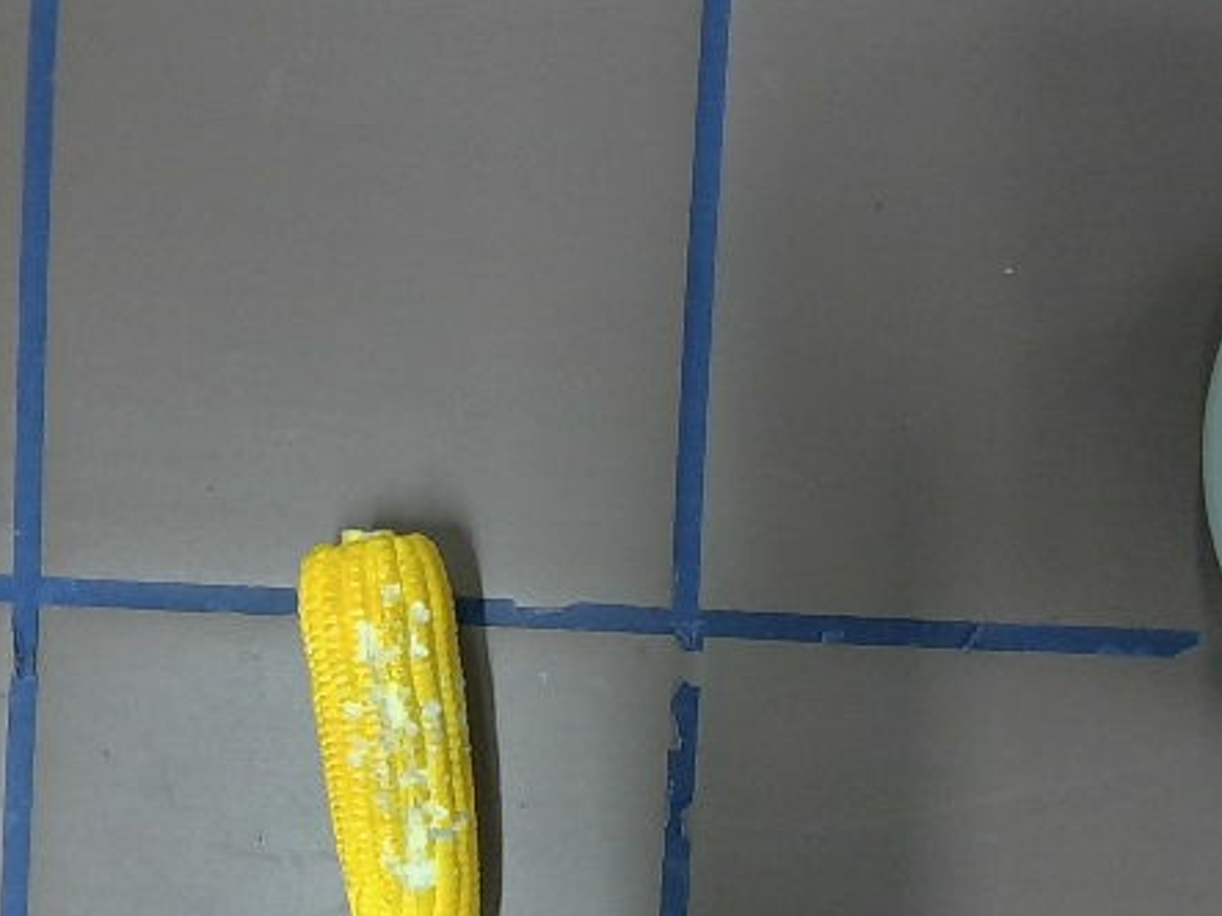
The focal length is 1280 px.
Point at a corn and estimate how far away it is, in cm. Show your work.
Position in the image: (376, 605)
Edge pixels: (330, 805), (472, 786)
Size in the image = √((472 - 330)² + (805 - 786)²) = 143 px
Actual size ≈ 4.7 cm
Depth = focal length × actual size / size in the image = 1280 × 4.7 / 143 = 42.1 cm
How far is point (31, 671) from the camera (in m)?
0.46
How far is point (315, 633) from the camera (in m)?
0.42
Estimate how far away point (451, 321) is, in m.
0.46
